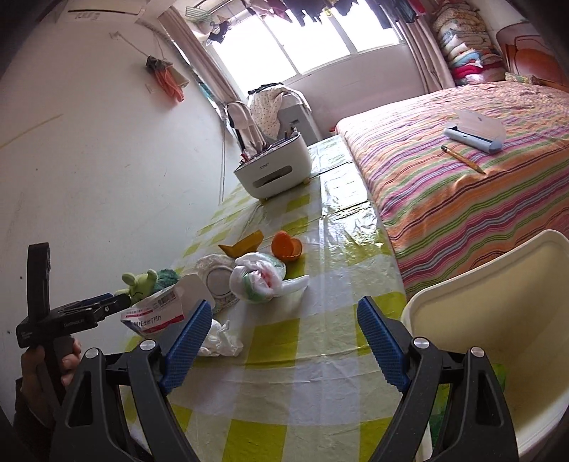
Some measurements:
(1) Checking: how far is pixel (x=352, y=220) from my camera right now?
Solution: about 315 mm
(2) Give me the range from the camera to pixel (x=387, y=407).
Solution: about 105 mm
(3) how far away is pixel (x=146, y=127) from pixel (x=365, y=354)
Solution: about 1234 mm
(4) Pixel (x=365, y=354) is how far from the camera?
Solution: about 150 mm
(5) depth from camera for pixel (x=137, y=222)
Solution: about 724 mm
